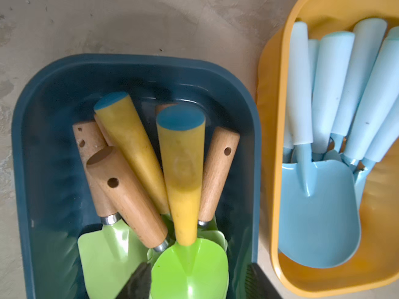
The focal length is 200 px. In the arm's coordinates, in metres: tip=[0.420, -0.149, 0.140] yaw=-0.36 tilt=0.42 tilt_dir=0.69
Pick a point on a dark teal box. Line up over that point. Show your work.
Dark teal box: pixel (22, 169)
Going straight down, the gripper lands at: (187, 227)
Offset right in the picture ≈ -0.099 m
Offset up in the picture ≈ 0.041 m
Picture right, in the arm's axes = (cos(yaw), sin(yaw)) = (cos(-0.36), sin(-0.36)) = (0.936, -0.352)
Picture up, in the arm's axes = (-sin(yaw), cos(yaw)) = (0.352, 0.936)
Move = offset right × picture right + offset up × picture up = -0.099 × (0.936, -0.352) + 0.041 × (0.352, 0.936) = (-0.078, 0.073) m
New position = tip + move = (0.420, -0.149) + (-0.078, 0.073) = (0.342, -0.076) m
Distance to move = √((-0.078)² + 0.073²) = 0.107 m
Already lined up (within 0.02 m)? 0.107 ≥ 0.02, so no
